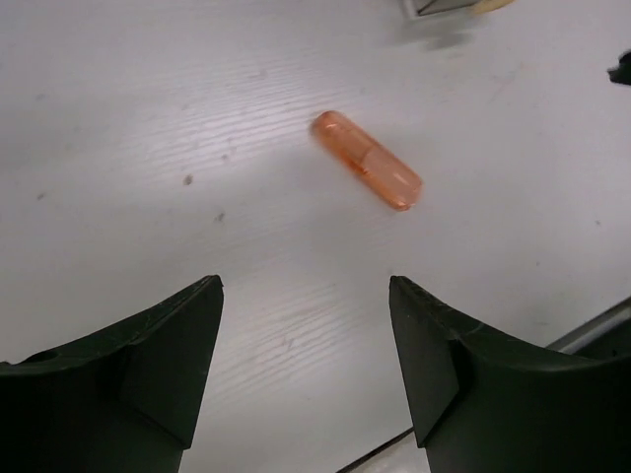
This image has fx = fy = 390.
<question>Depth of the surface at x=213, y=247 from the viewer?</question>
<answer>approx. 22.2 cm</answer>
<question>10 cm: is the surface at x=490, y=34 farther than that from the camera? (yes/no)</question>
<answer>yes</answer>
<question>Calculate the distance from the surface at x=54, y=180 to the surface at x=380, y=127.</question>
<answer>approx. 19.5 cm</answer>
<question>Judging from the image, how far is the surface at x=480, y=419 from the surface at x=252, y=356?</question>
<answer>approx. 18.2 cm</answer>
